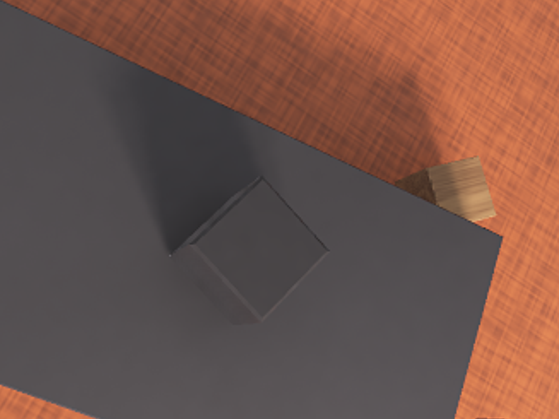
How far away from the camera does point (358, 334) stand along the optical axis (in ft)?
0.919

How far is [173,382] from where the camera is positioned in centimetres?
25.0

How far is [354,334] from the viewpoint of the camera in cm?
28.0

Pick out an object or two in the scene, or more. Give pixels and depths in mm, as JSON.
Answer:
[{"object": "box", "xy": [94, 301], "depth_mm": 246}, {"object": "cube", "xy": [453, 188], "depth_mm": 336}]

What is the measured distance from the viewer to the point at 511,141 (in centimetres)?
39.2

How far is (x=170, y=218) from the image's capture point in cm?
26.1

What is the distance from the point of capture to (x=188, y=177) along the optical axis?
0.267 metres

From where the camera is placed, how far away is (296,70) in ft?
1.158

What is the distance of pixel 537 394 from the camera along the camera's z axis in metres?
0.368
